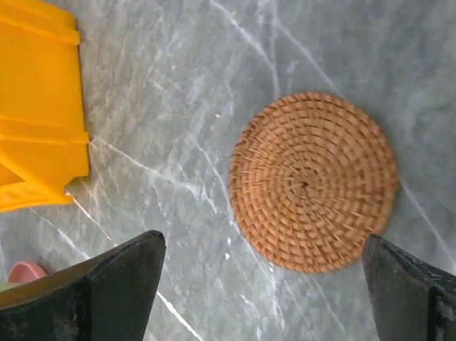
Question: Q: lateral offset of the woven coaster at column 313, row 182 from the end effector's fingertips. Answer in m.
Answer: Something like 0.028 m to the right.

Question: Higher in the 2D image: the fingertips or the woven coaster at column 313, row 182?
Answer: The woven coaster at column 313, row 182 is higher in the 2D image.

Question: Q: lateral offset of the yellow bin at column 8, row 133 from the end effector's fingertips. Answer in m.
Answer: Something like 0.187 m to the left.

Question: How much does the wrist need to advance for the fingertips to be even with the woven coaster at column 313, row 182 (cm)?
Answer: 5.7 cm ahead.

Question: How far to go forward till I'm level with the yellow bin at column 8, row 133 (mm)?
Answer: About 111 mm, forward only.

